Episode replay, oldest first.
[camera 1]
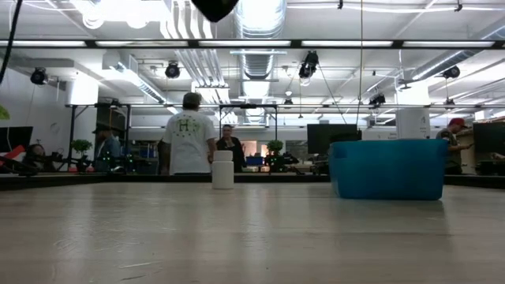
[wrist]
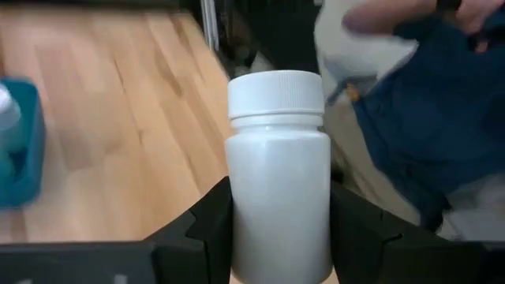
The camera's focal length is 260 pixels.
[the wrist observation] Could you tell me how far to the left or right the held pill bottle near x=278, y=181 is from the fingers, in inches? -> Left by 0.1 inches.
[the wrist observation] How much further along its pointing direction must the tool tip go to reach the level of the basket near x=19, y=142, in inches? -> 6.6 inches.
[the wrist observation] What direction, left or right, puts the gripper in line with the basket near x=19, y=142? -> Left.
